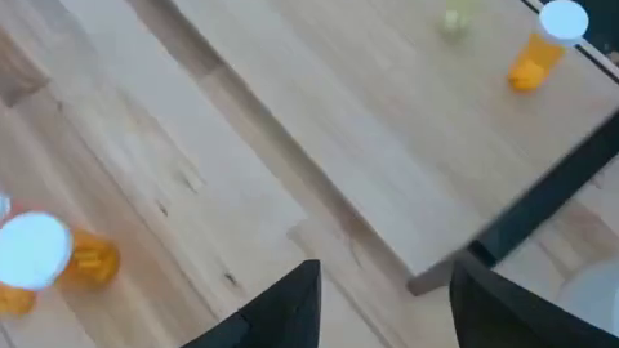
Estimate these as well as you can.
Which direction, as seen by the camera, would carry the small orange bottle at pixel 562,17 toward the white cap at pixel 31,244 rather than away from it: left or right?
A. left
B. right
A
To move the small orange bottle at pixel 562,17 off the picture by the shortest route, should it be slid right or left?
A. right
B. left
A
Which side border of the image, right or left, has more space between it and the white cap at pixel 31,244?
A. right
B. left
A
